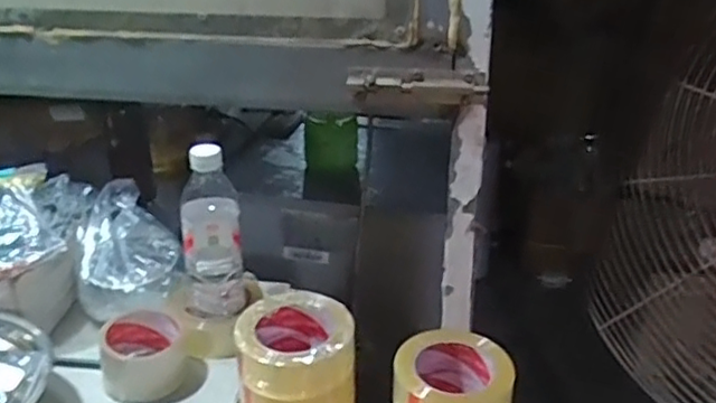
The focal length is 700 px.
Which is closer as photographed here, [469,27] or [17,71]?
[469,27]

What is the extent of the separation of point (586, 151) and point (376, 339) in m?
1.69

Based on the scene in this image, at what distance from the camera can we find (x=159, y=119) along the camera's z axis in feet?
4.04

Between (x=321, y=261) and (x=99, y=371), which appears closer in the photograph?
(x=99, y=371)

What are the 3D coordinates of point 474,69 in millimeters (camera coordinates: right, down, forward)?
(127, -143, 760)

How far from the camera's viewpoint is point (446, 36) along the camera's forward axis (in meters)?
0.75

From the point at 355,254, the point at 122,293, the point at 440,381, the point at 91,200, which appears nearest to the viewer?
the point at 440,381

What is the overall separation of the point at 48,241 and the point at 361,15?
0.43 m

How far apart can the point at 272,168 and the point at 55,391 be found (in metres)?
0.44

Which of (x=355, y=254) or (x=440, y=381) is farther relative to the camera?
(x=355, y=254)

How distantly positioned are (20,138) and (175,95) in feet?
1.82

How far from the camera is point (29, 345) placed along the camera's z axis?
712 mm

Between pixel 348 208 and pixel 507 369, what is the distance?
0.37 metres

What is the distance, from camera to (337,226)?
1008mm

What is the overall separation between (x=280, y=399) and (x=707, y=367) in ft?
1.58

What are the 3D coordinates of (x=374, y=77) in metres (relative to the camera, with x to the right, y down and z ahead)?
(0.018, -0.137, 0.774)

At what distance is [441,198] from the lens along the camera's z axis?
949 mm

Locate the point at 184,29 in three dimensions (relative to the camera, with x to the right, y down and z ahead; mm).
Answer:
(-193, -191, 776)

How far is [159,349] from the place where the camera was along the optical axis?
790 millimetres

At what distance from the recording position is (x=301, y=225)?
3.355ft

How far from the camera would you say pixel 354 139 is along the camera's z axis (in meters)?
1.13

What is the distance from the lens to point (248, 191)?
3.373 feet

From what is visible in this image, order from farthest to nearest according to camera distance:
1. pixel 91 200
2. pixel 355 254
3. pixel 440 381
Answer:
pixel 355 254 → pixel 91 200 → pixel 440 381
